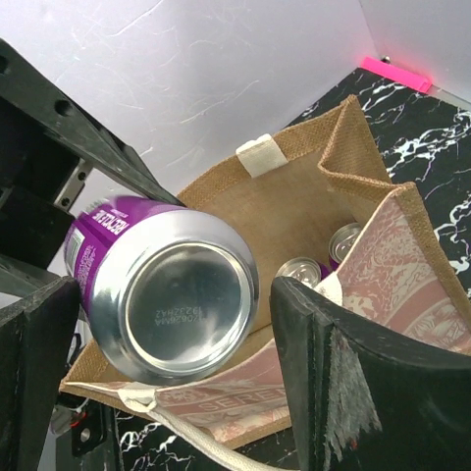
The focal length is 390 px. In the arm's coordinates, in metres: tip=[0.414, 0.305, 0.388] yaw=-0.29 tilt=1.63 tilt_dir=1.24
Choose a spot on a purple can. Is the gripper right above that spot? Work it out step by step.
Purple can: pixel (164, 272)
Where the gripper would land: (395, 469)
Error right in the picture ≈ 0.007 m (measured parallel to the ground, though from here the point appears left of the landing spot)
Error up in the picture ≈ -0.009 m (measured parallel to the ground, though from here the point appears above the landing spot)
Picture right, in the arm's axes = (cos(yaw), sin(yaw)) = (cos(-0.29), sin(-0.29)) = (0.958, -0.286)
Picture up, in the arm's axes = (-sin(yaw), cos(yaw)) = (0.286, 0.958)
Move = error right × picture right + error up × picture up = 0.007 × (0.958, -0.286) + (-0.009) × (0.286, 0.958) = (0.004, -0.011) m
New position = tip + move = (0.414, 0.305) + (0.004, -0.011) = (0.418, 0.294) m
Length of the move = √(0.004² + (-0.011)²) = 0.012 m
Lined up (within 0.02 m)? 0.012 < 0.02, so yes
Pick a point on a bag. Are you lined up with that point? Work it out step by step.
Bag: pixel (290, 188)
Where the gripper would land: (395, 469)
Error right in the picture ≈ 0.018 m (measured parallel to the ground, though from here the point appears left of the landing spot)
Error up in the picture ≈ 0.215 m
Picture right, in the arm's axes = (cos(yaw), sin(yaw)) = (cos(-0.29), sin(-0.29)) = (0.958, -0.286)
Picture up, in the arm's axes = (-sin(yaw), cos(yaw)) = (0.286, 0.958)
Move = error right × picture right + error up × picture up = 0.018 × (0.958, -0.286) + 0.215 × (0.286, 0.958) = (0.079, 0.201) m
New position = tip + move = (0.414, 0.305) + (0.079, 0.201) = (0.493, 0.506) m
Length of the move = √(0.079² + 0.201²) = 0.216 m
Lined up (within 0.02 m)? 0.216 ≥ 0.02, so no
